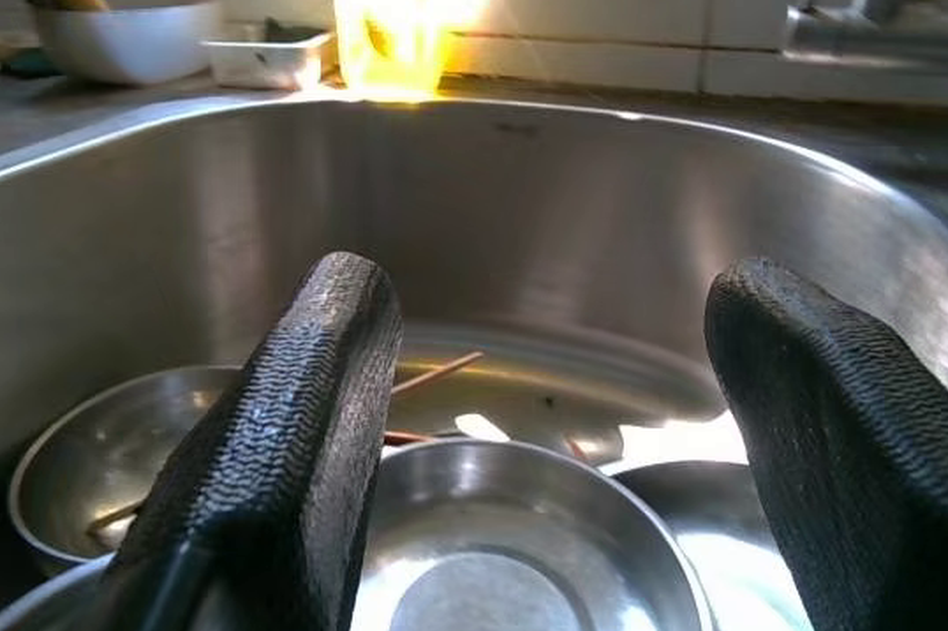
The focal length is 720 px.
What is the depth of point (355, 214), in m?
0.53
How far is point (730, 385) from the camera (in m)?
0.10
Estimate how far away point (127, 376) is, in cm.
44.2
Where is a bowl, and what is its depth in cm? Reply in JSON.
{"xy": [80, 478], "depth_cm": 38.3}
